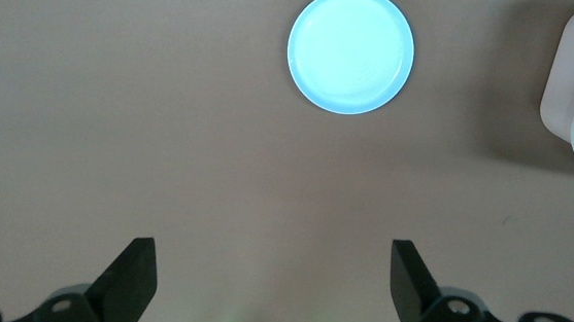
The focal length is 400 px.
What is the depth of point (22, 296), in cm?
74.5
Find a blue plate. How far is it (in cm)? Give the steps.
Position in the image: (350, 44)
Edge pixels: (288, 51), (413, 51)
Span in pixels = 413 - 288 = 125 px
True span ≈ 18.6 cm
Distance from the camera = focal length · true span / span in pixels = 400 · 18.6 / 125 = 59.5 cm
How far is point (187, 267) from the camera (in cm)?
70.5
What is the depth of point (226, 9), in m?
0.609
